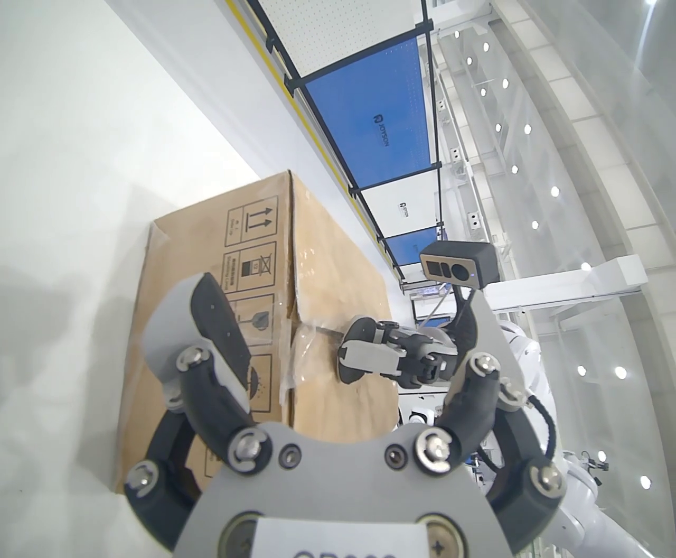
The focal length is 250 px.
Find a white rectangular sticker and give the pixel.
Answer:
[338,538]

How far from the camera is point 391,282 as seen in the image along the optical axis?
5029mm

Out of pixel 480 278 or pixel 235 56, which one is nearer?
pixel 480 278

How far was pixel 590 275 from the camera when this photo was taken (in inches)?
201.98

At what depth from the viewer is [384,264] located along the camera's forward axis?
4.57 metres

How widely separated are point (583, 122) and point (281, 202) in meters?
7.75

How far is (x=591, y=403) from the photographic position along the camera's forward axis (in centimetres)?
538.0

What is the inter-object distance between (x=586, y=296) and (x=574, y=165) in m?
3.16

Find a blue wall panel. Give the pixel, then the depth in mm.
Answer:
[364, 90], 2087 mm

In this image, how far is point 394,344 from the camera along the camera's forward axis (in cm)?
22.7

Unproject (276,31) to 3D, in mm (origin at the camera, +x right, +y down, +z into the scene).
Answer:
(-478, -1738, 1670)

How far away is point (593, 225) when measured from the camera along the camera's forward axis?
17.333 ft

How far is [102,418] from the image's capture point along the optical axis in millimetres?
181

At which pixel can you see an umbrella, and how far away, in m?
(255,318), 0.168 m

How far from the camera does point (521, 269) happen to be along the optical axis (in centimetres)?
697.6

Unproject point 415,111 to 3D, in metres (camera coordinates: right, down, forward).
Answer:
(0.656, -1.547, 2.278)

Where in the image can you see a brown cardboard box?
[338,273]

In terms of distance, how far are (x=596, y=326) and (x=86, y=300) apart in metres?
7.89

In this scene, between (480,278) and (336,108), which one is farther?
(336,108)

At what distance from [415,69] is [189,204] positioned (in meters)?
2.40

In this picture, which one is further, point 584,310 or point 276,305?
point 584,310
